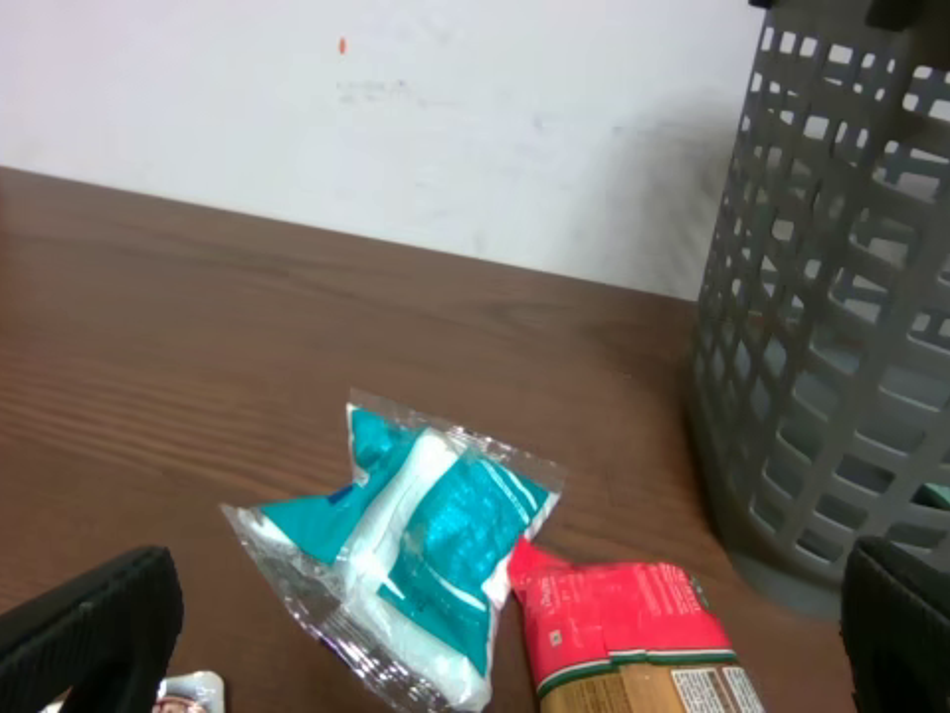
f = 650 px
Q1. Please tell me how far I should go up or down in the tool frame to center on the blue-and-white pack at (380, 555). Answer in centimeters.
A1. Down by 9.1 cm.

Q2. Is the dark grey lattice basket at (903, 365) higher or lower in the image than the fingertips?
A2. Higher.

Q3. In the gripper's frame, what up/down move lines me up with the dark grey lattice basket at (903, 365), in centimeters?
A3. Down by 2.8 cm.

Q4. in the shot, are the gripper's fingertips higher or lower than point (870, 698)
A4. Higher.

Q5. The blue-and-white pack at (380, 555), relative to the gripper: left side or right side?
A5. Left.

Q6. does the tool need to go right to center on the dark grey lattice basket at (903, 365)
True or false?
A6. True.

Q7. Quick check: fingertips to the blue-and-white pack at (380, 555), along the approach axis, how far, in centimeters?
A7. 10.3 cm.

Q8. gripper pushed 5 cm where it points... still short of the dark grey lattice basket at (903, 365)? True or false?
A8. True.

